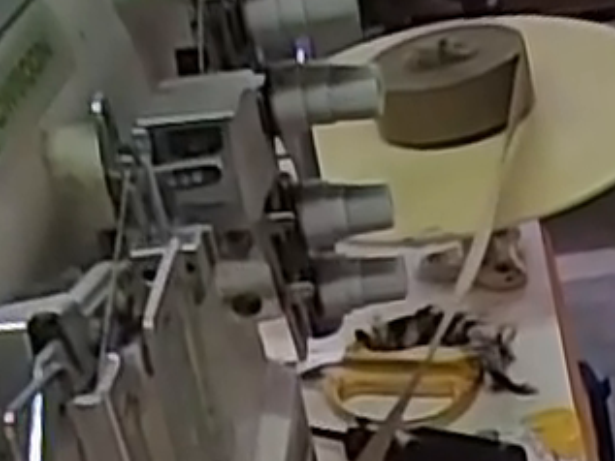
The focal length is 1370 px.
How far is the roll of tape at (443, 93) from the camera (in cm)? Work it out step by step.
Edge pixels: (380, 85), (530, 85)
Real size ≈ 8.3 cm
Size in pixels = 530 - 380 = 150 px
Depth = focal length × real size / size in pixels = 1370 × 8.3 / 150 = 75.8 cm
